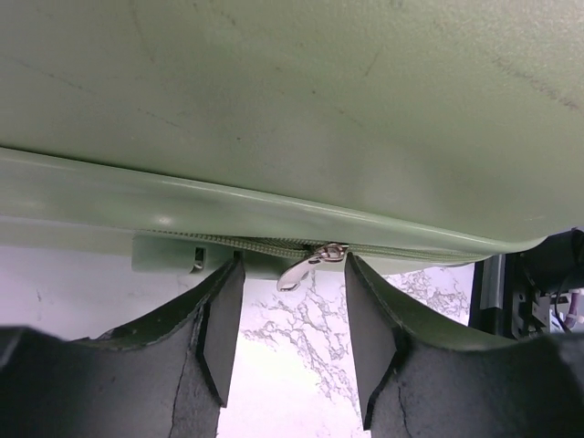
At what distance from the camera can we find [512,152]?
96 mm

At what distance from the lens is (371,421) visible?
9.8 centimetres

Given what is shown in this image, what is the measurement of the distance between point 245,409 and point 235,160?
0.188 metres

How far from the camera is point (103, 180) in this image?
0.091 meters

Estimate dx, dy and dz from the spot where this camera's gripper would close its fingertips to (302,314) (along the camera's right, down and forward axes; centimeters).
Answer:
(0.6, 5.1, 11.4)

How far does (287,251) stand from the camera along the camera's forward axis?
14.1cm

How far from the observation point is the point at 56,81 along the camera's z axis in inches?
2.57

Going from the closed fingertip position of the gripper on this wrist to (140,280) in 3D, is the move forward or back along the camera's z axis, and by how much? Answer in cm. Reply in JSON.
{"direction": "forward", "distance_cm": 6.5}

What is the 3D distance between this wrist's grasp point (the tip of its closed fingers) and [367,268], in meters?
0.035

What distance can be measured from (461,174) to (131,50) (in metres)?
0.089

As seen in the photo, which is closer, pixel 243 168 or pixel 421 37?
pixel 421 37

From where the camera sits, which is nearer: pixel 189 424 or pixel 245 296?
pixel 189 424

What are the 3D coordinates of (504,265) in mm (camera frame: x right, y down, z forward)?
(240, 53, 412)

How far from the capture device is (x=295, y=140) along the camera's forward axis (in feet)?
0.279

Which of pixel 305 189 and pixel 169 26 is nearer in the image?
pixel 169 26

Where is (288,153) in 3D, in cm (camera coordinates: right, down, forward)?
(-0.2, -1.7, 9.0)

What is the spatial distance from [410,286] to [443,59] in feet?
0.945

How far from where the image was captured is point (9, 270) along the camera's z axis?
0.605 feet

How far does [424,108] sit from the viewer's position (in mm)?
78

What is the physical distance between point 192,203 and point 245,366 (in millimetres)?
162

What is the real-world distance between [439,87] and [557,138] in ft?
0.139

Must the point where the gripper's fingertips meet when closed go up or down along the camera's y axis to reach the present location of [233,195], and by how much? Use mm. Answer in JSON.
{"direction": "up", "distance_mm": 26}

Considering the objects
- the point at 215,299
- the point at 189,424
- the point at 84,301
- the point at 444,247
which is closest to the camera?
the point at 189,424

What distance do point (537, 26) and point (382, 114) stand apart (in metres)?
0.031

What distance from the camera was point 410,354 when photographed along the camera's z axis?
0.065 m

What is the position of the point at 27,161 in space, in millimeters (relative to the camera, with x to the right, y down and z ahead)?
(-63, -14, 83)

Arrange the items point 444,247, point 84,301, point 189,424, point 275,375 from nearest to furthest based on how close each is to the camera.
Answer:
1. point 189,424
2. point 444,247
3. point 84,301
4. point 275,375
